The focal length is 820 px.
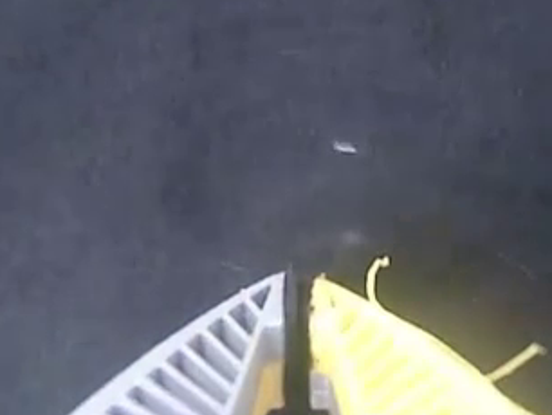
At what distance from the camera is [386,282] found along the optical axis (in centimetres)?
12.9

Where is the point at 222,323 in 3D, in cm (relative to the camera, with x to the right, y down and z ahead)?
(-0.7, 1.6, 11.4)

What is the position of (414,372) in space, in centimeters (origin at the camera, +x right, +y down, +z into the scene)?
(1.7, 2.0, 10.1)

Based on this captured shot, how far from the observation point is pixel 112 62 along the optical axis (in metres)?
0.131

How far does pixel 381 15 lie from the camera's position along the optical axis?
0.129 m

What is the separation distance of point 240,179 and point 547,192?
49 millimetres

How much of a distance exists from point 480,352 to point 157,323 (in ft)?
0.166

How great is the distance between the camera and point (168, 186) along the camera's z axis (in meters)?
0.130

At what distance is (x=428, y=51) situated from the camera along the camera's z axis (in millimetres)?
129

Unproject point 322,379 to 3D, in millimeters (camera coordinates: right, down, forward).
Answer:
(6, 23, 110)

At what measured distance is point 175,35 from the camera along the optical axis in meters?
0.130

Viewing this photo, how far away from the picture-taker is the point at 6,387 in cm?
13.2

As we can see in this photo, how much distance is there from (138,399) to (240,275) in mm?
33

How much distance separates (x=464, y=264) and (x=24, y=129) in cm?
7.1

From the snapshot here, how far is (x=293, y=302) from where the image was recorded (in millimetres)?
128

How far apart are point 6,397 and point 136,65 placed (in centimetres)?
5.4

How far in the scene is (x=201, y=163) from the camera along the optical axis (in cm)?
13.0

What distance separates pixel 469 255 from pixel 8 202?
72mm
